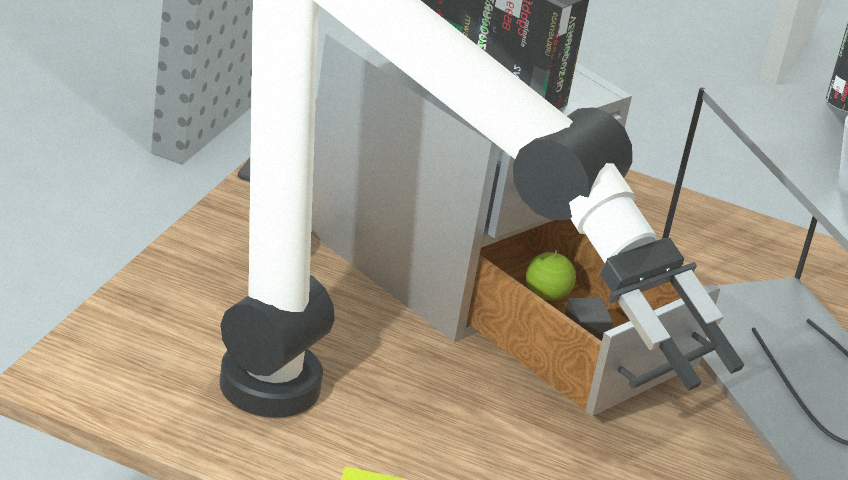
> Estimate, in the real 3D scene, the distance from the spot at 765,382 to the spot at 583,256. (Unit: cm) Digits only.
29
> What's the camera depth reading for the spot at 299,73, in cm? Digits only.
206
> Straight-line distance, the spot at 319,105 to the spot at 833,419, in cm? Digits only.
77
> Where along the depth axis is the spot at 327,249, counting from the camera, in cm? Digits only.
258
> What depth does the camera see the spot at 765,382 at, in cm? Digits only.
244
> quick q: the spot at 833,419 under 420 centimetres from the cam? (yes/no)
yes
